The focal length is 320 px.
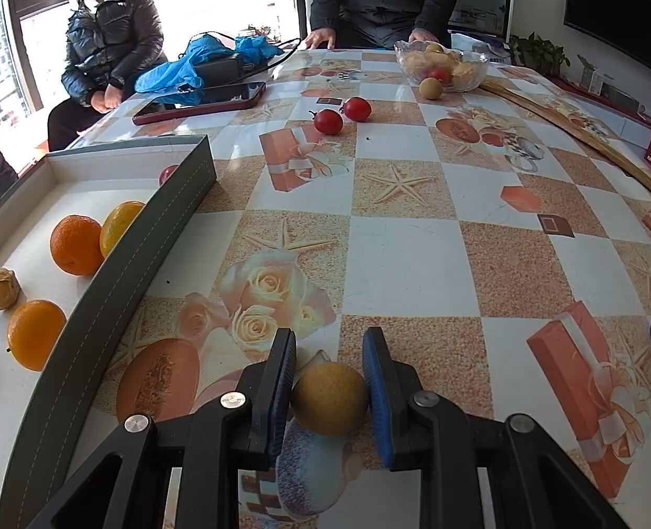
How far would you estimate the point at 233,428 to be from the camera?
7.3 centimetres

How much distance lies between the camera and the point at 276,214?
0.18 meters

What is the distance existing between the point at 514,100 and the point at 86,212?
480mm

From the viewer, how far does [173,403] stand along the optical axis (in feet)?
0.36

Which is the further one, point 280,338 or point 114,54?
point 114,54

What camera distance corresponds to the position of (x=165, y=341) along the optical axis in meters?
0.13

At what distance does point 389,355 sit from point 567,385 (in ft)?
0.29

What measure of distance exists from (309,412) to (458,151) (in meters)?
0.22

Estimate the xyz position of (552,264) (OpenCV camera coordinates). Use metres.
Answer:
(0.129, 0.001, 0.152)

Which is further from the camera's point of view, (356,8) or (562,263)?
(356,8)

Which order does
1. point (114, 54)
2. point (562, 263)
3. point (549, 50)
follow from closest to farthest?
point (562, 263)
point (114, 54)
point (549, 50)

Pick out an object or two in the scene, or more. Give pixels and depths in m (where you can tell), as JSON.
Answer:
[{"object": "grey-walled box", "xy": [125, 263], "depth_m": 0.129}, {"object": "round brown-yellow fruit", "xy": [329, 397], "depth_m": 0.096}, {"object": "papery husked fruit", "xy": [1, 289]}, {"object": "red-cased phone", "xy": [201, 102], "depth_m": 0.320}, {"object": "brown fruit", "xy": [430, 87], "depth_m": 0.301}]

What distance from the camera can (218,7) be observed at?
1045 millimetres

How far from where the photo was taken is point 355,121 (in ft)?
0.88

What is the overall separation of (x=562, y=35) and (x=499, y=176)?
2253 mm

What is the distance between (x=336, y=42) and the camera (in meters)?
1.00

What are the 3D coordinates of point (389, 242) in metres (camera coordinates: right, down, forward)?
(0.034, -0.011, 0.166)

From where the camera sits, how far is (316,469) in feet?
0.32
